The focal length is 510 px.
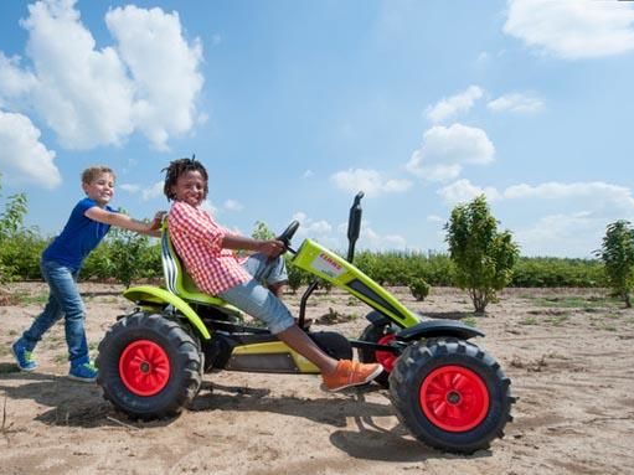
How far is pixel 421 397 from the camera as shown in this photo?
2.96 metres

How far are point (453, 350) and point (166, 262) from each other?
202cm

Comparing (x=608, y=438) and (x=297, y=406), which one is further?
(x=297, y=406)

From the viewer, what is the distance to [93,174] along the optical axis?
14.8 ft

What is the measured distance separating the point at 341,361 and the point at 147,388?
129 centimetres

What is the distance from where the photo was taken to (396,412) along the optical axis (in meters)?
2.99

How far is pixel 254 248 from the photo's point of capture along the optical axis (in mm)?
3495

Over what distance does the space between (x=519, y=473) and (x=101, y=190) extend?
383 centimetres

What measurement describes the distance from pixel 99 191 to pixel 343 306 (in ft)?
23.6

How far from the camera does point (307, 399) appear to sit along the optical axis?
3898 millimetres

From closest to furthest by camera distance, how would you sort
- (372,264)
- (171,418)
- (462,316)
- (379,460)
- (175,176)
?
(379,460) → (171,418) → (175,176) → (462,316) → (372,264)

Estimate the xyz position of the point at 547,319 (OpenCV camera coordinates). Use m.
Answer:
(4.20, 1.50, 9.50)

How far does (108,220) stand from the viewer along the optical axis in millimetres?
4134

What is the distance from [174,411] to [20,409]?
48.1 inches

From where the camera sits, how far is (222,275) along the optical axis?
347 centimetres

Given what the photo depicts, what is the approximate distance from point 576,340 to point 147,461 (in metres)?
6.11

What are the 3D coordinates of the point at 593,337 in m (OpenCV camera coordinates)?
(3.82, 1.39, 7.21)

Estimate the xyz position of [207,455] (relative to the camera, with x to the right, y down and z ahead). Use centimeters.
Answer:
(-59, 118, 277)

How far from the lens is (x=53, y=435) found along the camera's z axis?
3.03m

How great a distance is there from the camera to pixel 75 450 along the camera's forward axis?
279cm

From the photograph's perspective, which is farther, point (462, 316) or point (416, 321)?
point (462, 316)

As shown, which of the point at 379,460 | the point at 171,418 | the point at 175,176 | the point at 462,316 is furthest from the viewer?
the point at 462,316

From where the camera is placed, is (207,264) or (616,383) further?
(616,383)
